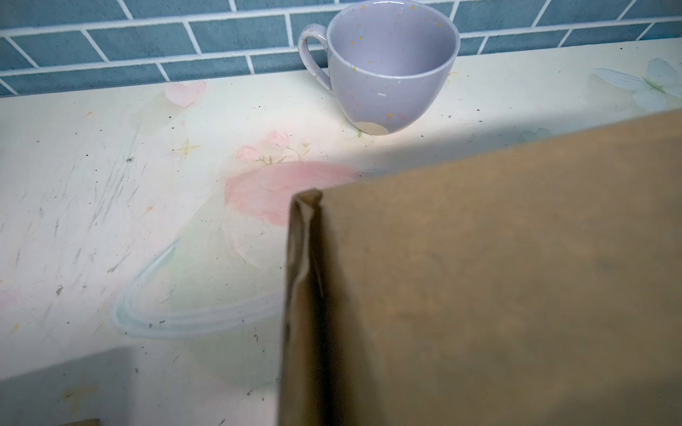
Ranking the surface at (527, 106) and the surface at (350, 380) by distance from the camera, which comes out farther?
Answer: surface at (527, 106)
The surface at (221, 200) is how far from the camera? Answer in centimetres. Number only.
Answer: 24.0
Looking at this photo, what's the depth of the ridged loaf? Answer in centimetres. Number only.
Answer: No ridged loaf in view
